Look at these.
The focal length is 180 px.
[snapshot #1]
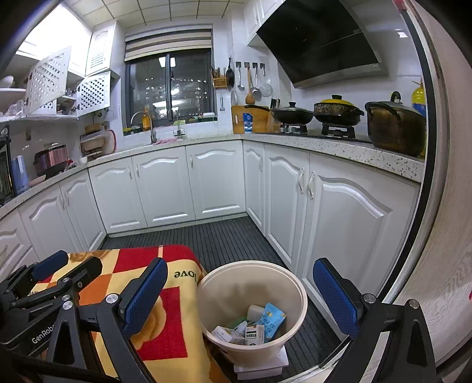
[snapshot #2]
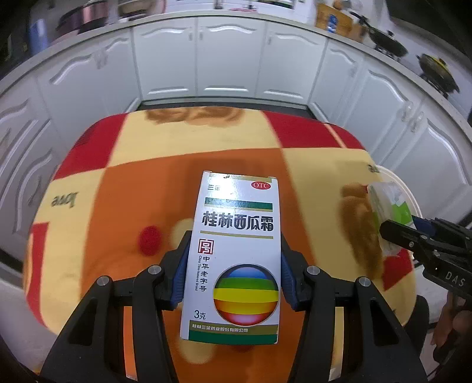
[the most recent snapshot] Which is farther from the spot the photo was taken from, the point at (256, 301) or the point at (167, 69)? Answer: the point at (167, 69)
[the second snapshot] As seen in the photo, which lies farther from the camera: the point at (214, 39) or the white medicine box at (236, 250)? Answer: the point at (214, 39)
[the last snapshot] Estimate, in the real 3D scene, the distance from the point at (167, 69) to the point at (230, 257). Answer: roughly 140 centimetres
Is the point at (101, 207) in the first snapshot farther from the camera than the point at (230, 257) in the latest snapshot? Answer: yes
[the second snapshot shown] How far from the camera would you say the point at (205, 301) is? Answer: roughly 8 centimetres
